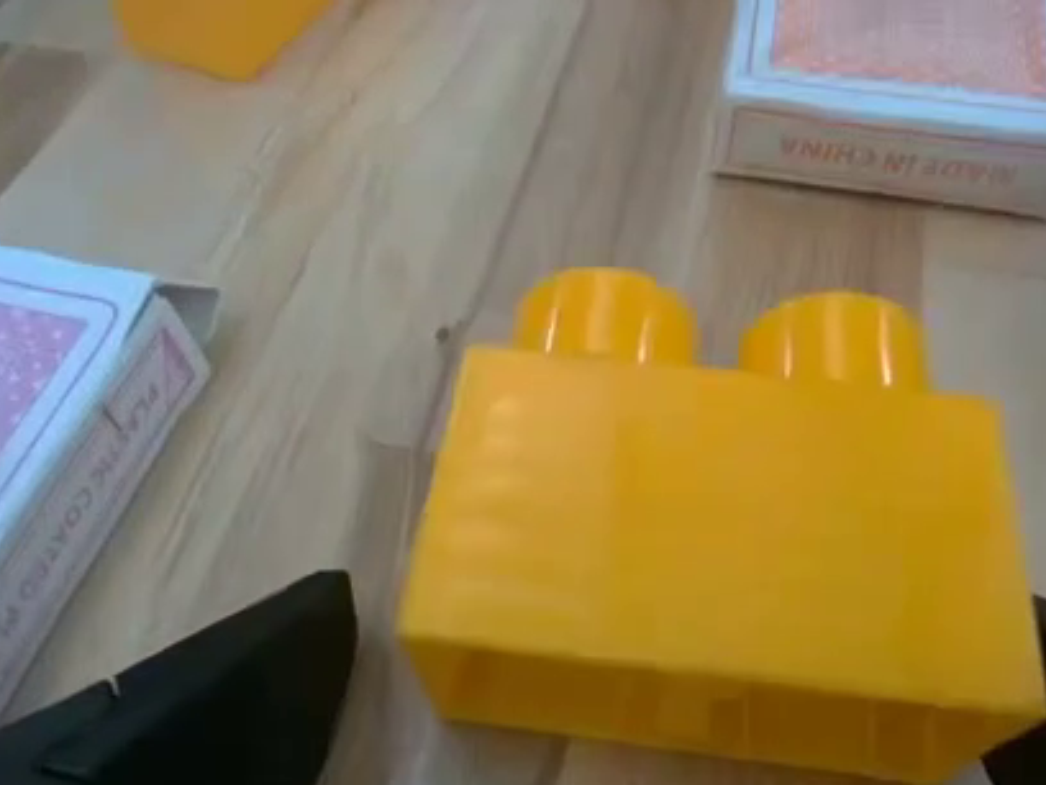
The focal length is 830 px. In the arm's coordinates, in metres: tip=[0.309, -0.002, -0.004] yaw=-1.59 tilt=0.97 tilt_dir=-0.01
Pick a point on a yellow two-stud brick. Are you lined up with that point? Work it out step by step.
Yellow two-stud brick: at (729, 555)
Spot straight below the gripper: (656, 614)
Error right in the image ≈ 0.005 m
Error up in the image ≈ -0.007 m, ignoring height (the point only appears above the landing spot because of the viewpoint)
Image right, in the arm's axes = (cos(yaw), sin(yaw)) = (cos(-1.59), sin(-1.59)) = (-0.019, -1.000)
Image up, in the arm's axes = (-sin(yaw), cos(yaw)) = (1.000, -0.019)
Move = error right · image right + error up · image up = 0.005 · (-0.019, -1.000) + (-0.007) · (1.000, -0.019) = (-0.007, -0.005) m
Target = tip + move = (0.309, -0.002) + (-0.007, -0.005) = (0.302, -0.007) m
Length of the move = √((-0.007)² + (-0.005)²) = 0.009 m
Lined up (within 0.02 m)? 0.009 < 0.02, so yes
